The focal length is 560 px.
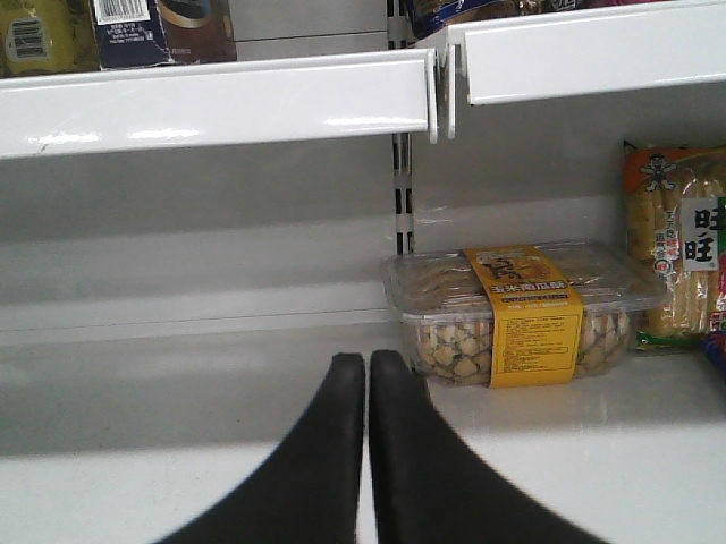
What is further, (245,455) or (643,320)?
(643,320)

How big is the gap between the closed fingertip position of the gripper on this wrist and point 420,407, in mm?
31

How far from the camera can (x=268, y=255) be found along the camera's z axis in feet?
2.044

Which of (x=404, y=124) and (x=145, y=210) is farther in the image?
(x=145, y=210)

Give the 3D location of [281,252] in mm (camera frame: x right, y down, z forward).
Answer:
(-90, -3, 622)

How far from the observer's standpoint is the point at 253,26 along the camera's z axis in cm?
54.5

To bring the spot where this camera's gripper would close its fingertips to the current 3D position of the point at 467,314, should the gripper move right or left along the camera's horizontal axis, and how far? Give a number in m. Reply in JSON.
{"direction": "right", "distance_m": 0.089}

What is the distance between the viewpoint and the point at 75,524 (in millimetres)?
402

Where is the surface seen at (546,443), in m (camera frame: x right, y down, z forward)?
(0.144, 0.149, 0.440)

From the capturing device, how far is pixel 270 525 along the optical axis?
0.059 m

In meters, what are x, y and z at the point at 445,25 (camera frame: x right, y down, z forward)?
(0.065, -0.182, 0.442)

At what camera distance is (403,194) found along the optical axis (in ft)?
1.977

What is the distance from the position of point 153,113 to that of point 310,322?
445mm

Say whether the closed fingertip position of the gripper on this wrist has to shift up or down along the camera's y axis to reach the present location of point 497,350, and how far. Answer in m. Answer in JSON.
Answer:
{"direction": "down", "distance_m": 0.053}

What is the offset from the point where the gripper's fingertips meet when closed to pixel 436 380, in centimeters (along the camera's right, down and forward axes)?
(6.9, 8.8, 40.1)

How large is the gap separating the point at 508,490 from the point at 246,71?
0.196m

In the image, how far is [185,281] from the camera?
63.3 cm

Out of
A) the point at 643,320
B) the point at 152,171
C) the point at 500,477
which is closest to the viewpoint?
the point at 500,477

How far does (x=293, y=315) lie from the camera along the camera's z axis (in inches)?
25.41

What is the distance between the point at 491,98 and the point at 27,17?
390mm

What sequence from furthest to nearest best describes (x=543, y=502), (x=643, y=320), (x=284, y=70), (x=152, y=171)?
1. (x=152, y=171)
2. (x=643, y=320)
3. (x=543, y=502)
4. (x=284, y=70)

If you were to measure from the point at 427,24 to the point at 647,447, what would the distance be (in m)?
0.376

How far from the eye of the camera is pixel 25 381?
0.592m

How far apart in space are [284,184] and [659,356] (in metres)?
0.415

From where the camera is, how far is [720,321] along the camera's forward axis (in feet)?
1.781

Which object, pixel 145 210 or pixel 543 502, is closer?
pixel 543 502
